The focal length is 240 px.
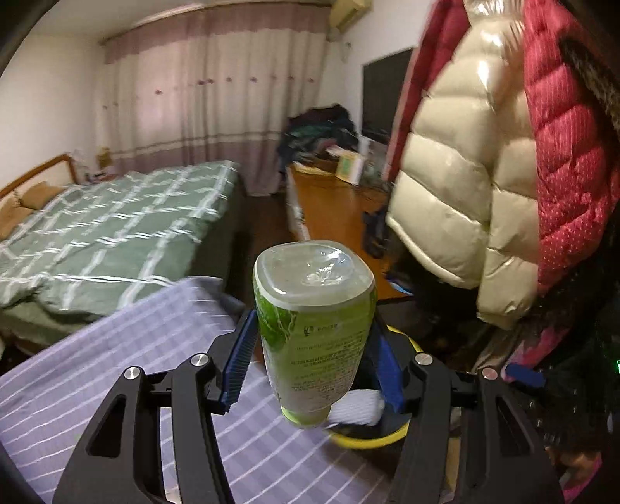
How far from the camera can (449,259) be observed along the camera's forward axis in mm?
354

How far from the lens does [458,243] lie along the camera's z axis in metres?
0.33

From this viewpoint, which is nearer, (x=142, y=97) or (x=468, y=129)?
(x=468, y=129)

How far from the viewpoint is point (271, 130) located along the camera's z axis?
243.7 cm

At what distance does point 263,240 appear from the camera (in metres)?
2.04

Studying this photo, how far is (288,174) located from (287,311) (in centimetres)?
187.1

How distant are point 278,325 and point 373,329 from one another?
0.140ft

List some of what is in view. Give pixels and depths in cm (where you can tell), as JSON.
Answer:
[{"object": "yellow-rimmed bin", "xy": [367, 440]}, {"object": "green bottle", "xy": [315, 329], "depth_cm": 8.5}]

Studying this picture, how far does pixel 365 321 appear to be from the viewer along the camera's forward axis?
0.09m

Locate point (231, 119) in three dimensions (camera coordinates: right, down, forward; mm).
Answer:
(-867, -1551, 2294)

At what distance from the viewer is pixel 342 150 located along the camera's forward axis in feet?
5.67

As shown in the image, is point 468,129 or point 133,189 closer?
point 468,129

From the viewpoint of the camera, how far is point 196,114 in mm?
2172

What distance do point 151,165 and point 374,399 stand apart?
3161 millimetres

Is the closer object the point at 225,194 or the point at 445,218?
the point at 445,218

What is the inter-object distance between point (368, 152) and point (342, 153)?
21.8 centimetres

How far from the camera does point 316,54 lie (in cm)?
201.2

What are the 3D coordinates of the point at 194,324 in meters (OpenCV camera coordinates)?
(-0.166, 0.100, 0.313)
